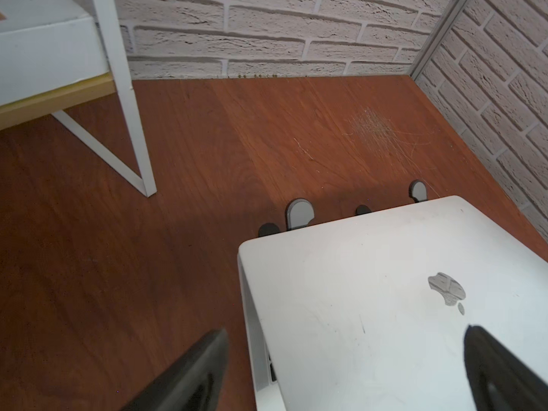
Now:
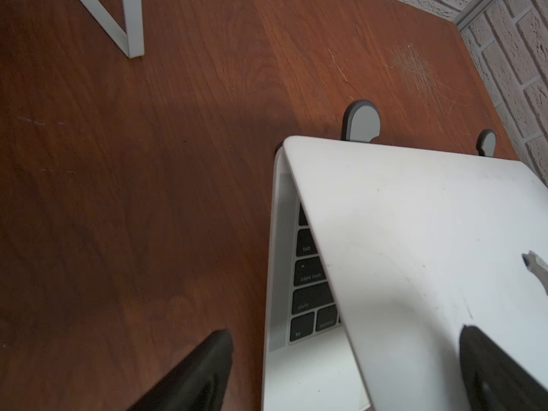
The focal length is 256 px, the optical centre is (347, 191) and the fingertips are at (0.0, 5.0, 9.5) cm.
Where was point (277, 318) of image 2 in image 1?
[260, 364]
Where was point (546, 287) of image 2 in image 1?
[446, 298]
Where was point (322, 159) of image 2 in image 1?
[265, 254]
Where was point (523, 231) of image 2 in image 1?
[434, 257]
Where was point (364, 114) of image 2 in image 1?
[299, 208]
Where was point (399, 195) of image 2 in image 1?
[321, 263]
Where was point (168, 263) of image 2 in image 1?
[186, 339]
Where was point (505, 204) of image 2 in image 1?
[424, 243]
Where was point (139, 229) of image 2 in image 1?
[164, 318]
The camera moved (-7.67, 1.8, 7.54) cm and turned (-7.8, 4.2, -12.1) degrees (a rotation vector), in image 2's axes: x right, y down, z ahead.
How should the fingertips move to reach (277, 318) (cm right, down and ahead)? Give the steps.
Match in image 1: (260, 364)
Lens distortion: small
With the camera's turn undone = (260, 364) rotated by (7.8, -4.2, 12.1) degrees = (216, 300)
Shift in x = 216 − 277 = -61 px
Pixels from centre = 216 − 347 = -131 px
Depth = (focal length × move right − pixels from centre × move ahead) / shift = (256 × (-7.67) − (-131) × 7.54) / (-61) = (-1963.52 − (-987.74)) / (-61) = -975.78 / (-61) = 16.0 cm
Right of the camera ≈ -4.3 cm
Down from the camera ≈ 7.3 cm
Offset = (right, down, depth) − fingertips = (-4.3, 7.3, 16.0) − (0.0, 5.0, 9.5) = (-4.3, 2.3, 6.5) cm
Between the fingers? no
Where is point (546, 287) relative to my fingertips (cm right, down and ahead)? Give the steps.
Match in image 1: (446, 298)
Lens distortion: small
With the camera's turn undone = (446, 298) rotated by (7.8, -4.2, 12.1) degrees = (402, 272)
Shift in x = 402 − 546 = -144 px
Pixels from centre = 402 − 347 = 55 px
Depth = (focal length × move right − pixels from centre × move ahead) / shift = (256 × (-7.67) − 55 × 7.54) / (-144) = (-1963.52 − 414.7) / (-144) = -2378.22 / (-144) = 16.5 cm
Right of the camera ≈ 12.9 cm
Down from the camera ≈ 5.8 cm
Offset = (right, down, depth) − fingertips = (12.9, 5.8, 16.5) − (0.0, 5.0, 9.5) = (12.9, 0.8, 7.0) cm
Between the fingers? no
